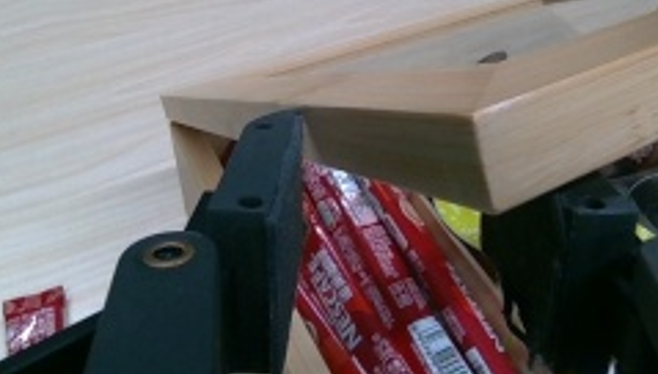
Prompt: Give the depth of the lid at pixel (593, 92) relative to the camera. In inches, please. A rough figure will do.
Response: 3 in

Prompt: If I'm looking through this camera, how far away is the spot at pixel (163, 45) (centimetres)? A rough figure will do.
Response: 42 cm

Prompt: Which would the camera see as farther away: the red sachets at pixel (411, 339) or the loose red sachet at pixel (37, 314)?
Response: the loose red sachet

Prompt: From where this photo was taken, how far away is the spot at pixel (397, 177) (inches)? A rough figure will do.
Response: 4 in

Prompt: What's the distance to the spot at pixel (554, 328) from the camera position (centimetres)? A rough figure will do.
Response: 8 cm

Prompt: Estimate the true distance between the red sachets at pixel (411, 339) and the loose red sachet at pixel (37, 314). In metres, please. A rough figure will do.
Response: 0.17 m

